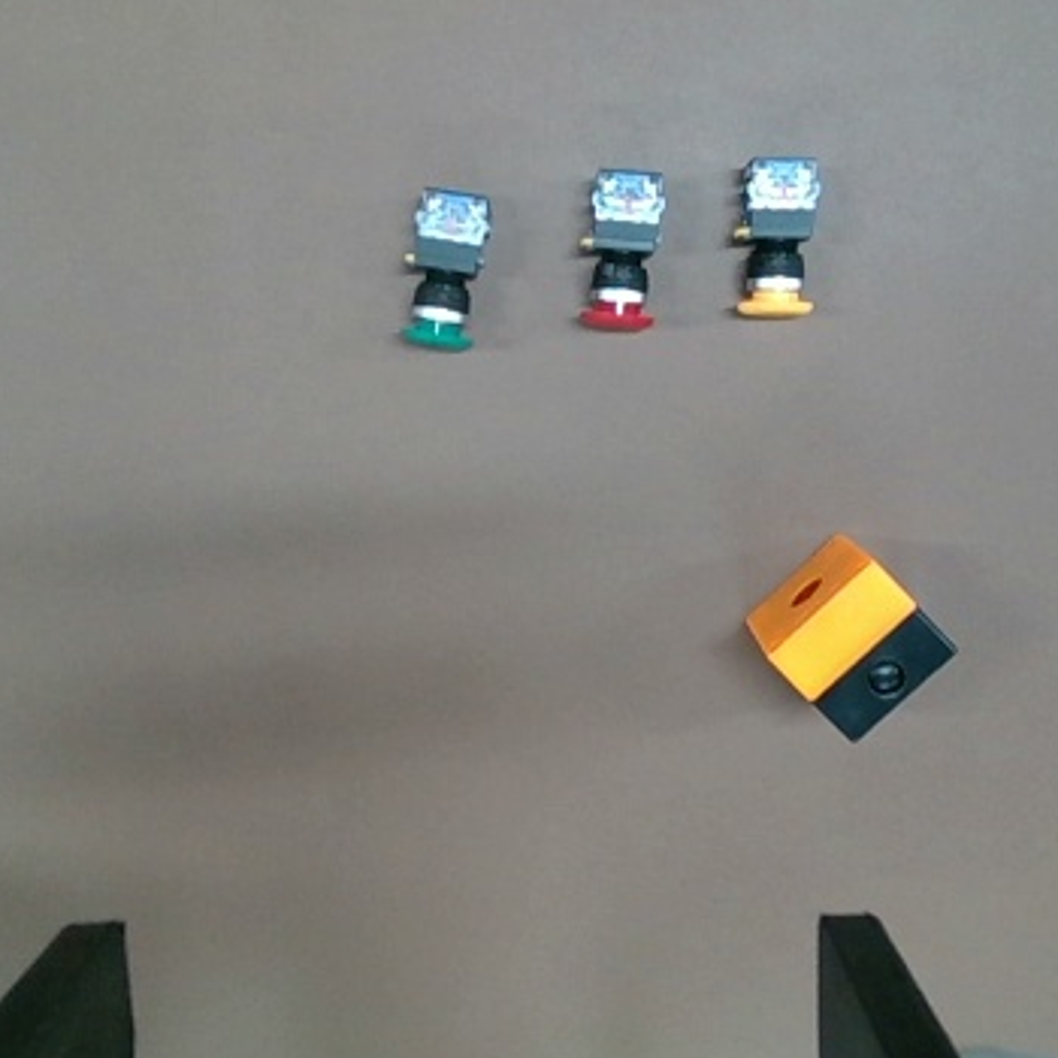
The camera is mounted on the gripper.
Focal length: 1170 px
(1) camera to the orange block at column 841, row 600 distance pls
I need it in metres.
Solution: 0.577 m.
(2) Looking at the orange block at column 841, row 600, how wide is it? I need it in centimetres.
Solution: 7.1 cm.
